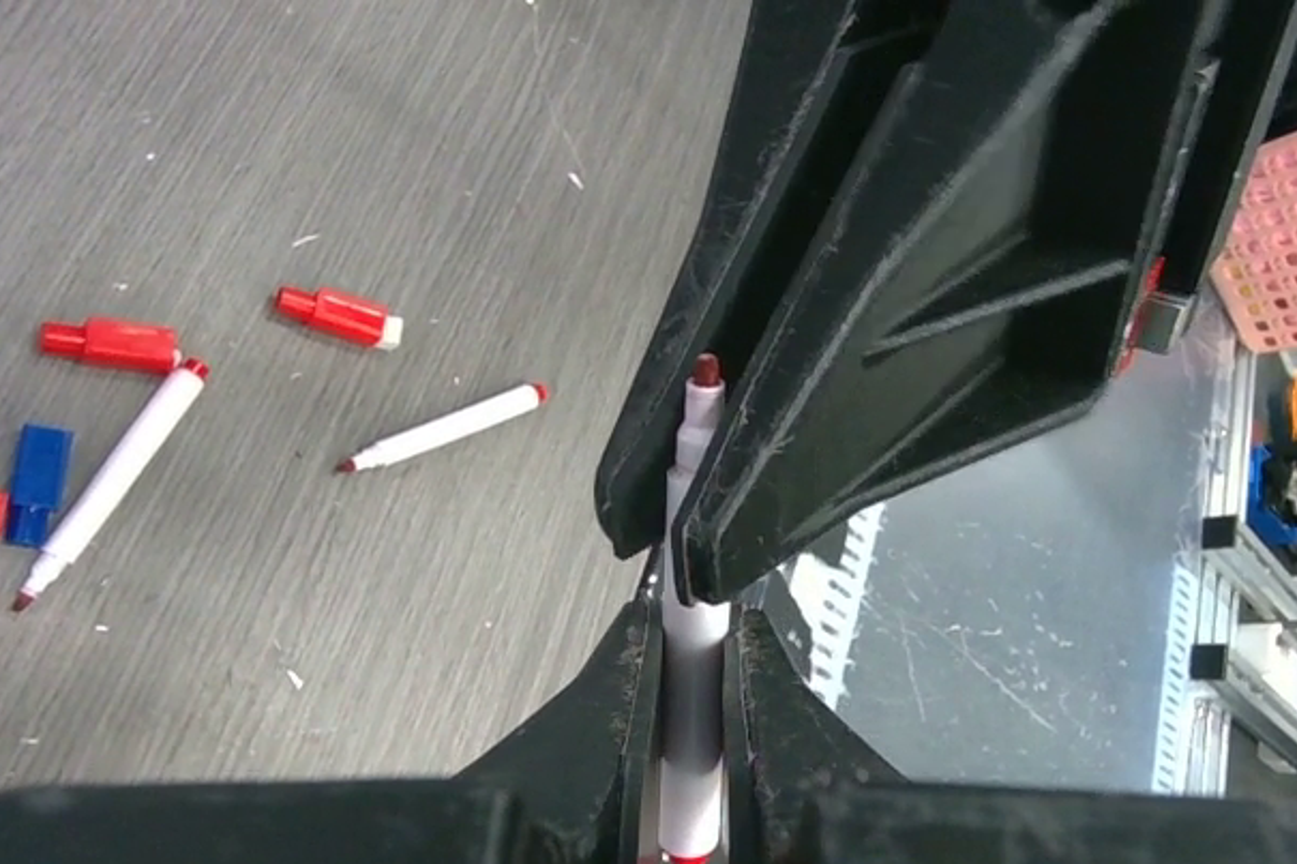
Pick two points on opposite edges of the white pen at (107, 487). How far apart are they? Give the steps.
Real size ≈ 8.7 cm
Opposite edges: (17, 610), (200, 361)
Size in pixels = √((200 − 17)² + (610 − 361)²) = 309 px
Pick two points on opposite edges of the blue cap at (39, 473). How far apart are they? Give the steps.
Real size ≈ 3.4 cm
Opposite edges: (25, 546), (49, 426)
Size in pixels = √((49 − 25)² + (546 − 426)²) = 122 px
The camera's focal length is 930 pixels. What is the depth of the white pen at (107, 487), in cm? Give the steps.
Depth = focal length × real size ÷ size in pixels = 930 × 8.7 ÷ 309 = 26.2 cm
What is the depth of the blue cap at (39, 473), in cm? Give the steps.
Depth = focal length × real size ÷ size in pixels = 930 × 3.4 ÷ 122 = 25.9 cm
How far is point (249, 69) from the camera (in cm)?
31.3
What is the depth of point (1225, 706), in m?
0.745
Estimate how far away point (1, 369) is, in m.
0.259
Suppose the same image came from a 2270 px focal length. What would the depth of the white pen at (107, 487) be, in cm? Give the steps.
Depth = focal length × real size ÷ size in pixels = 2270 × 8.7 ÷ 309 = 63.9 cm
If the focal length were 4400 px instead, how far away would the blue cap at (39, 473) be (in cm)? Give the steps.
Depth = focal length × real size ÷ size in pixels = 4400 × 3.4 ÷ 122 = 122.6 cm
